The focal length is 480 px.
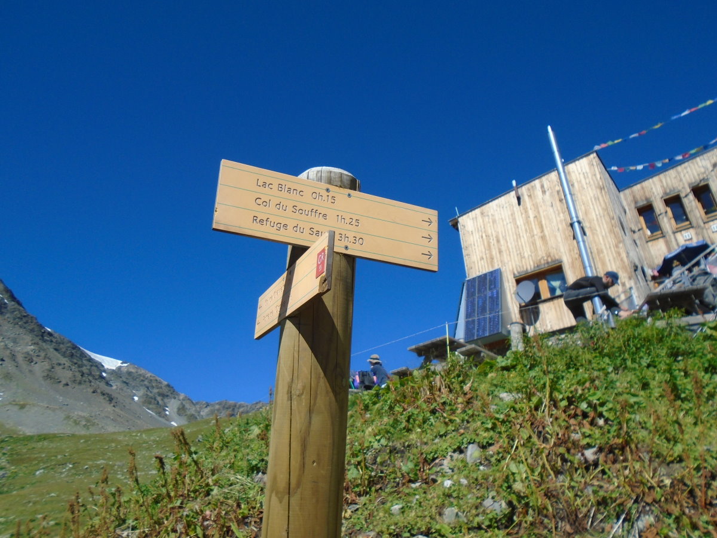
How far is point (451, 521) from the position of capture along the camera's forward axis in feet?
12.6

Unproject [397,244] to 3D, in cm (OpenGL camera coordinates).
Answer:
(20, 13, -252)

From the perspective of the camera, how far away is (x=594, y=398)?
15.2 feet

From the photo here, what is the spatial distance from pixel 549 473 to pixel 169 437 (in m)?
8.13

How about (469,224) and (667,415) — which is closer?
(667,415)

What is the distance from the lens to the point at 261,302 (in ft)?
9.02

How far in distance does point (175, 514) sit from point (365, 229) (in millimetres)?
3529

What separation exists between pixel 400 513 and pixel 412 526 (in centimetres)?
25

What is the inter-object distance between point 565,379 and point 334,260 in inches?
152

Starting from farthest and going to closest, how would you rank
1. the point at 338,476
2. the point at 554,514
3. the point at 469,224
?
the point at 469,224, the point at 554,514, the point at 338,476

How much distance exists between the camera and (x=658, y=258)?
1862cm

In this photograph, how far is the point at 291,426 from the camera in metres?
2.10

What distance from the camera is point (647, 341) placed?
19.7ft

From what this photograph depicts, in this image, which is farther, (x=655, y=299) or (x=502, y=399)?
(x=655, y=299)

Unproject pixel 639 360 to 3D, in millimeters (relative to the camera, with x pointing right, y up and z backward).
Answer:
(3206, -1046, -5527)

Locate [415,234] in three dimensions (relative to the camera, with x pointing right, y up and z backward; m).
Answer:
(0.30, 0.19, -2.59)

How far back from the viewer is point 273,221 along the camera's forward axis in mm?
2365

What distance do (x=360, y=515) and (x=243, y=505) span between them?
1188 millimetres

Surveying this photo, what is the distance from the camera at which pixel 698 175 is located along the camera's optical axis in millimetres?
18406

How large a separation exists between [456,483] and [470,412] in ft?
3.84

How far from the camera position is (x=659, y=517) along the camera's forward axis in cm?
332

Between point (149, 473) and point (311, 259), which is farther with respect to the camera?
point (149, 473)

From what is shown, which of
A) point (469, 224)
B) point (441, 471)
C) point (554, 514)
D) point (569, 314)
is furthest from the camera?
point (469, 224)
